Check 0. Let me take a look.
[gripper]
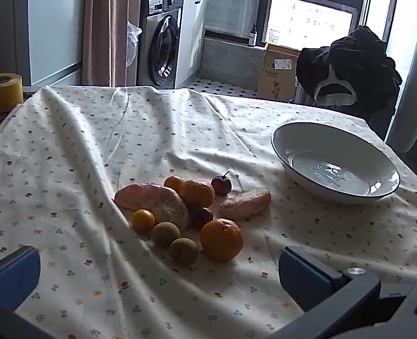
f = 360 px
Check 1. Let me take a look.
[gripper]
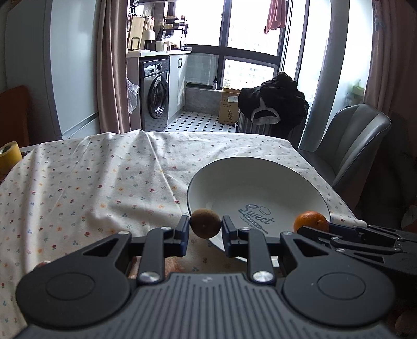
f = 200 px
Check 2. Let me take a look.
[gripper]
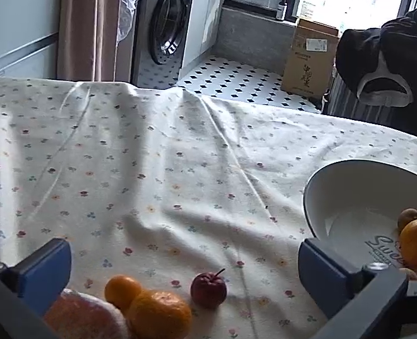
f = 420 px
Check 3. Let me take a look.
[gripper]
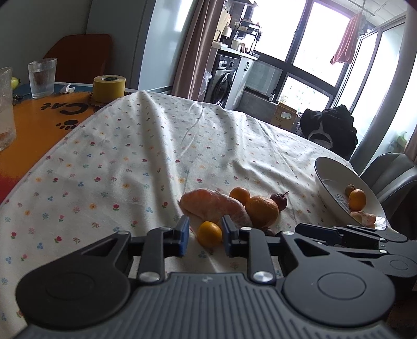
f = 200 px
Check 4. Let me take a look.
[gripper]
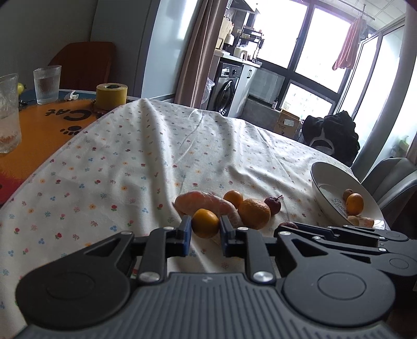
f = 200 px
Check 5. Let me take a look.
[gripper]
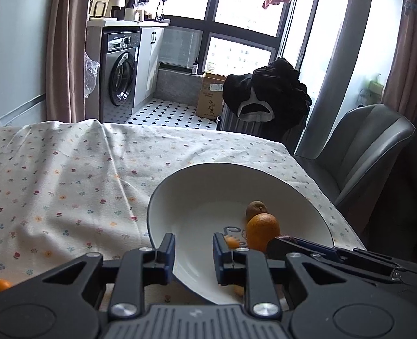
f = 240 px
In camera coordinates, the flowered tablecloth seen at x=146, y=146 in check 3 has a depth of 27.9 cm.
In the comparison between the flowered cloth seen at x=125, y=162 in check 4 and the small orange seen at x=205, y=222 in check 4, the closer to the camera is the small orange.
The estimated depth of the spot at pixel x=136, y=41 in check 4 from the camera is 73.2 cm.
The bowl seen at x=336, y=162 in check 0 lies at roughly 55.9 cm from the camera.
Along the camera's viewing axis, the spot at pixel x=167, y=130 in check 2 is 46.7 cm out.
